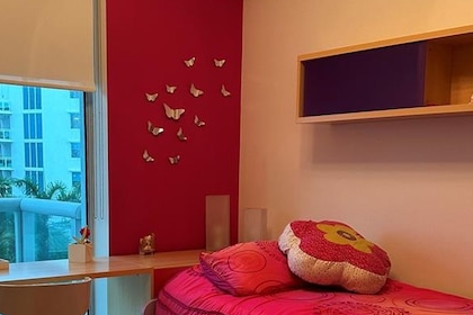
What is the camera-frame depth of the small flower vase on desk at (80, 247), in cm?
380.5
